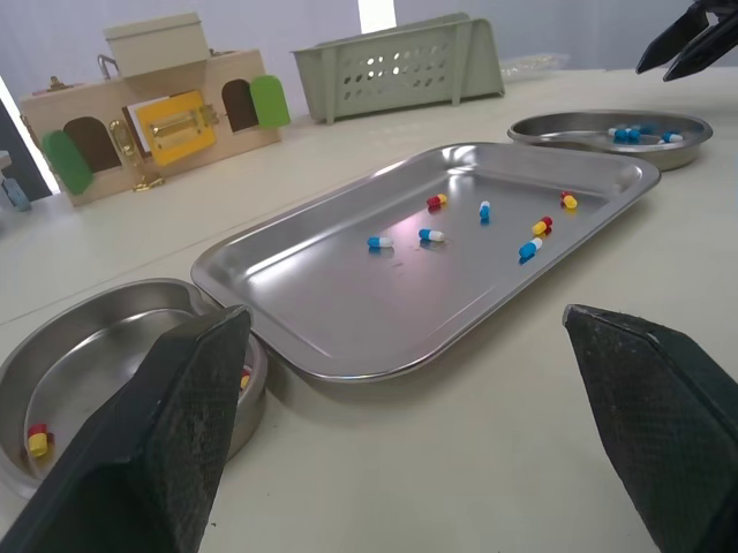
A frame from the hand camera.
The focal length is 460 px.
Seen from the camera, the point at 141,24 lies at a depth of 0.56 m.
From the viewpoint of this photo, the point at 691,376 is 0.07 m away.
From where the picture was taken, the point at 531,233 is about 0.32 m away.
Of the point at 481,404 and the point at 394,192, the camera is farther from the point at 394,192.
